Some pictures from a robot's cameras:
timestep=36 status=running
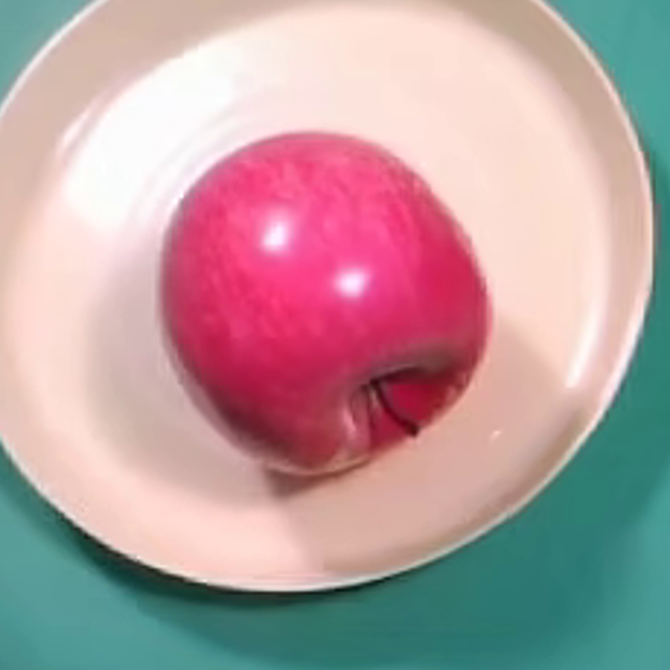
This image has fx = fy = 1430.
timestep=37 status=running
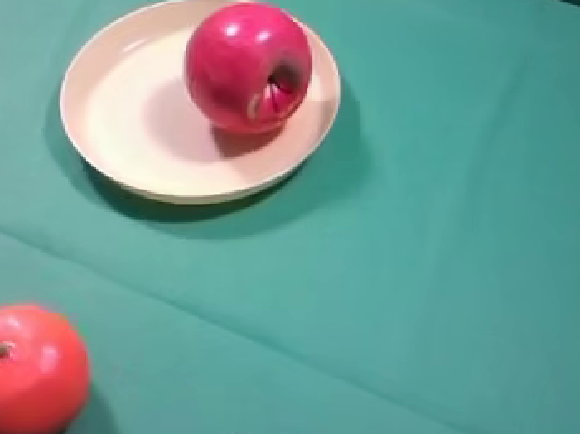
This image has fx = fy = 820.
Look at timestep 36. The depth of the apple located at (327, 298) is 0.30 m.
